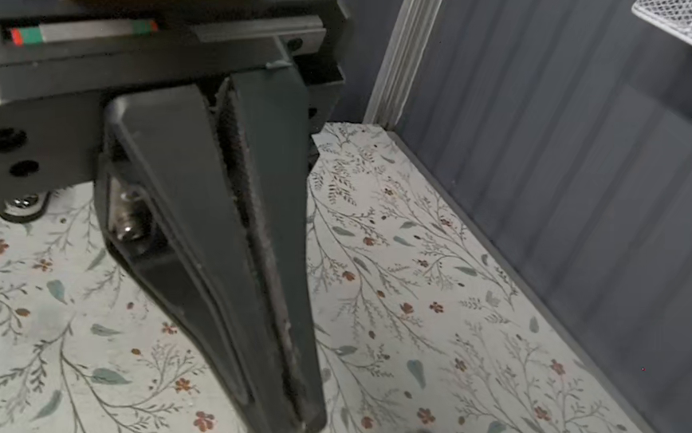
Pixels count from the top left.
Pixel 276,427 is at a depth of 12.5cm.
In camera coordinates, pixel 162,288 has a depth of 15.1cm.
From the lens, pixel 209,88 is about 13.1cm away.
